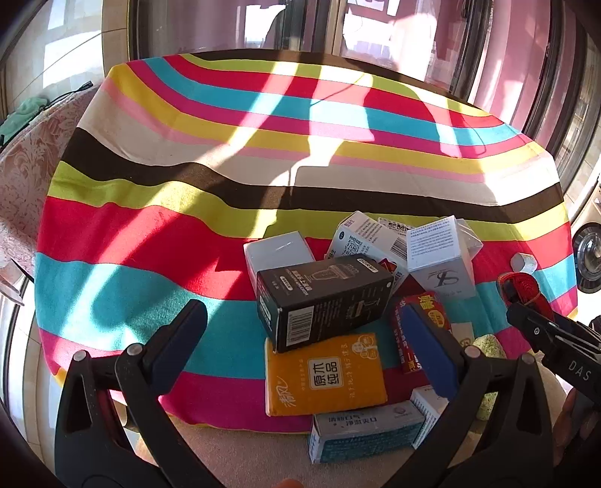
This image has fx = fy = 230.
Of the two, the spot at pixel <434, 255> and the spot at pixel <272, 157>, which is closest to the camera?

The spot at pixel <434, 255>

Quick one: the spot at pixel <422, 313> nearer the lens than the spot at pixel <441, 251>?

Yes

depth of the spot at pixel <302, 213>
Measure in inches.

10 in

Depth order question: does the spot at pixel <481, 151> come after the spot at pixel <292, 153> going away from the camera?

Yes

